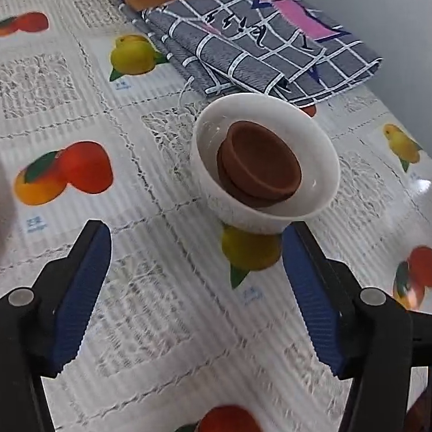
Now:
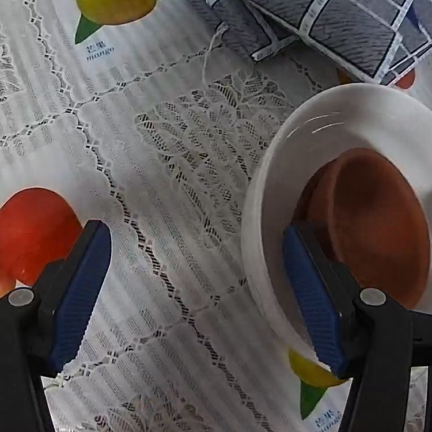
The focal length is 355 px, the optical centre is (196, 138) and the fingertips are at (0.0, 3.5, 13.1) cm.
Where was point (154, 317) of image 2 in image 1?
[143, 212]
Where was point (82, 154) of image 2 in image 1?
[112, 130]
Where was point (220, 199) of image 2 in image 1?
[184, 157]
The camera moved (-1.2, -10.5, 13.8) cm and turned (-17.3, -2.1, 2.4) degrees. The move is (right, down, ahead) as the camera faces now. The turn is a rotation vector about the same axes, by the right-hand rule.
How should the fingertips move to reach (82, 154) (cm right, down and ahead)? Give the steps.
Match in image 1: (112, 130)
Lens distortion: small
Without the rotation = (112, 130) rotated by (17.3, 2.1, -2.4) degrees = (119, 23)
Disparity in y = 23 - 154 = -131 px
Pixels from centre = 23 - 138 = -115 px
Depth = (focal length · move down - pixels from centre · move ahead) / disparity = (355 · (-10.5) - (-115) · 13.8) / (-131) = (-3727.5 - (-1587)) / (-131) = -2140.5 / (-131) = 16.3 cm
Right of the camera ≈ -5.4 cm
Down from the camera ≈ 0.8 cm
Offset = (right, down, depth) - fingertips = (-5.4, 0.8, 16.3) - (0.0, 3.5, 13.1) = (-5.4, -2.7, 3.2) cm
If I closed now, would that point be between the fingertips? no
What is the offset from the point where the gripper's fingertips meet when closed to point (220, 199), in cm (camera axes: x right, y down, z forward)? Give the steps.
Match in image 1: (184, 157)
Lens distortion: small
Without the rotation = (184, 157) rotated by (17.3, 2.1, -2.4) degrees = (195, 48)
Disparity in y = 48 - 199 = -151 px
Pixels from centre = 48 - 138 = -90 px
Depth = (focal length · move down - pixels from centre · move ahead) / disparity = (355 · (-10.5) - (-90) · 13.8) / (-151) = (-3727.5 - (-1242)) / (-151) = -2485.5 / (-151) = 16.5 cm
Right of the camera = (x - centre x) · depth / focal length = (220 - 196) · 16.5 / 355 = 1.1 cm
Down from the camera = (y - centre y) · depth / focal length = (199 - 138) · 16.5 / 355 = 2.8 cm
Offset = (right, down, depth) - fingertips = (1.1, 2.8, 16.5) - (0.0, 3.5, 13.1) = (1.1, -0.7, 3.4) cm
If I closed now, would that point be between the fingertips? no
